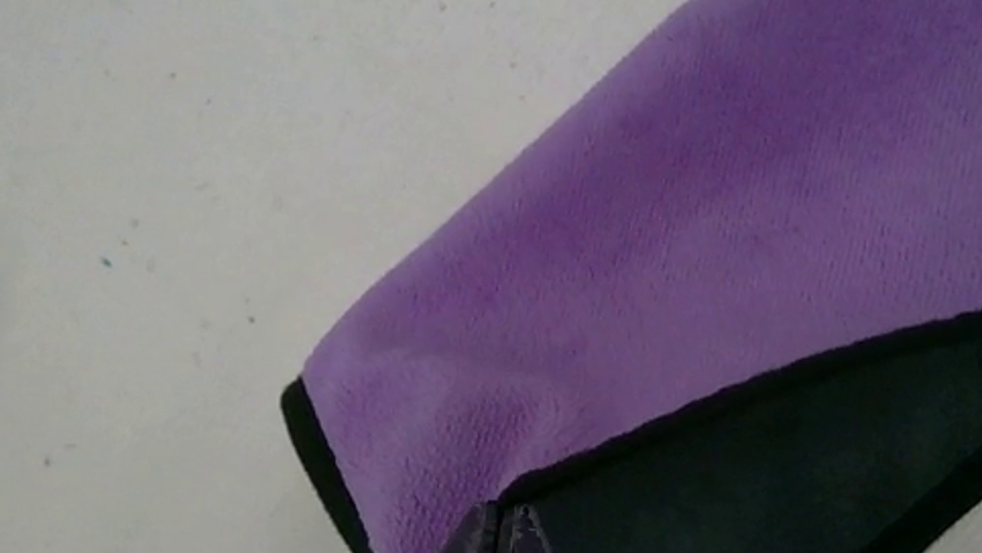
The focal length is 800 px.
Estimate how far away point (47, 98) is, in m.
0.286
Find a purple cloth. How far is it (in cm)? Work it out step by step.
Location: (924, 98)
Edge pixels: (679, 10), (839, 343)
Size in pixels = √((839 − 679)² + (343 − 10)²) = 369 px
Actual size ≈ 9.8 cm
Distance = focal length × actual size ÷ size in pixels = 800 × 9.8 ÷ 369 = 21.2 cm
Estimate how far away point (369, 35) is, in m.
0.253
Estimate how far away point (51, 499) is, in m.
0.289
